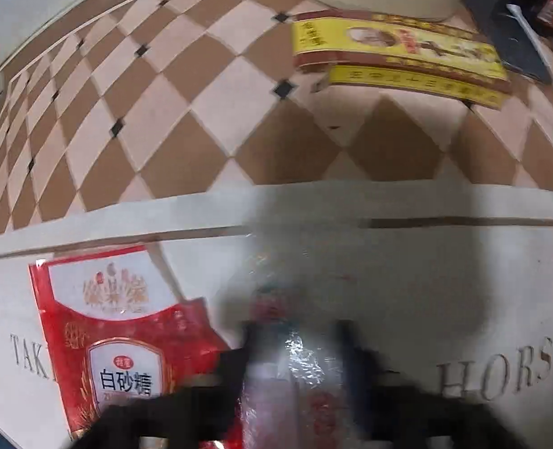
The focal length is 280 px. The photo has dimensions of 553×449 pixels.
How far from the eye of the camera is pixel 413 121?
0.156 metres

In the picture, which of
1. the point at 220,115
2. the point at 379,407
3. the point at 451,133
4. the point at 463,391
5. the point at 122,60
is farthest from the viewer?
the point at 122,60

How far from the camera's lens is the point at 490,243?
129mm

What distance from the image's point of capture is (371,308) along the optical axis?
0.433 ft

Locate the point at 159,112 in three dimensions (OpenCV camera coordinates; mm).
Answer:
(-93, -90, 191)

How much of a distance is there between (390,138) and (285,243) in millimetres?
92

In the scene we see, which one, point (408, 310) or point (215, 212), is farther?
point (215, 212)

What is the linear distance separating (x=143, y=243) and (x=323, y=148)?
12.6cm

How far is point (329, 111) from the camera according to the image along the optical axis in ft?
0.545

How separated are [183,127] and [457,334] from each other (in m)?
0.221

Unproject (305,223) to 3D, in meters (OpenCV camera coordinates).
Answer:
(0.016, -0.001, 0.150)

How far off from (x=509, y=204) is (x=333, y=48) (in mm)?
153

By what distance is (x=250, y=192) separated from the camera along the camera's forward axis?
160 millimetres

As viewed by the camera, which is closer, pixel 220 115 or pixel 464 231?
pixel 464 231

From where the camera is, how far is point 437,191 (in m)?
0.143

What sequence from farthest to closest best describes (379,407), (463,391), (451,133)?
(451,133), (463,391), (379,407)

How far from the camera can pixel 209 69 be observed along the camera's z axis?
0.195 m

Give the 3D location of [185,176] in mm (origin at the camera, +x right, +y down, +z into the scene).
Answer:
(-59, -32, 171)

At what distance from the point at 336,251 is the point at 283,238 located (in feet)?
0.097

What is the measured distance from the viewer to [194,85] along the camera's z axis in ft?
0.632

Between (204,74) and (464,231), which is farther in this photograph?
(204,74)

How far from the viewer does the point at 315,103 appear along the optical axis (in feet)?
0.556
